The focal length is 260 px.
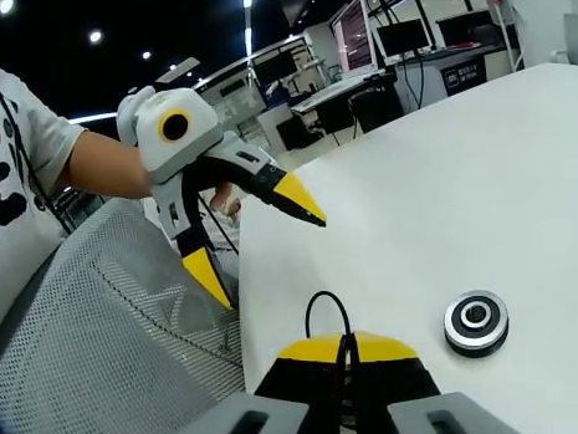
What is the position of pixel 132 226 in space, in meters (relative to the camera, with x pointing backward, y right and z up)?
(-0.267, -0.183, -0.013)

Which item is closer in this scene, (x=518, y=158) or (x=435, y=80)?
(x=518, y=158)

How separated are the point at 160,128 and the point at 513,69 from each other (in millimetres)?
2577

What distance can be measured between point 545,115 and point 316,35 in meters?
5.026

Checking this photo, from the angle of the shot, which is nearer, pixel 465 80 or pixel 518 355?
pixel 518 355

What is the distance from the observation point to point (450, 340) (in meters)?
0.122

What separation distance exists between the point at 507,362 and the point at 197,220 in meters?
0.241

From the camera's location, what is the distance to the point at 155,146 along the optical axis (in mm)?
189

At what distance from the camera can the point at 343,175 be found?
0.429 metres

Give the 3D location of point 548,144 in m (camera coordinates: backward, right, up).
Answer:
(-0.209, 0.336, 0.096)

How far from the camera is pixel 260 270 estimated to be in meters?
0.317

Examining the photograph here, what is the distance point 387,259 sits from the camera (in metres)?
0.227

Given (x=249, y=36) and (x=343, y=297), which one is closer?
(x=343, y=297)

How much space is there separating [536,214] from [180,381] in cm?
35.1

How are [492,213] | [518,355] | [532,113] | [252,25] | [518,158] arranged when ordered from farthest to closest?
[252,25], [532,113], [518,158], [492,213], [518,355]

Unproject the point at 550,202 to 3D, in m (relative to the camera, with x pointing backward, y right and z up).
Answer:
(-0.155, 0.241, 0.012)

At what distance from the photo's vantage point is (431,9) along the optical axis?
8.333 ft

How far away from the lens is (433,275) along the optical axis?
184 millimetres

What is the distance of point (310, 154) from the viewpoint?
128.94 inches

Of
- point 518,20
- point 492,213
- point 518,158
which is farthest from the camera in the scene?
point 518,20

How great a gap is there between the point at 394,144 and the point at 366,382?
44.6 centimetres

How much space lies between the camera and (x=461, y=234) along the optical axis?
19.8 centimetres

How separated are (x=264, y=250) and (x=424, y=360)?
0.833 ft
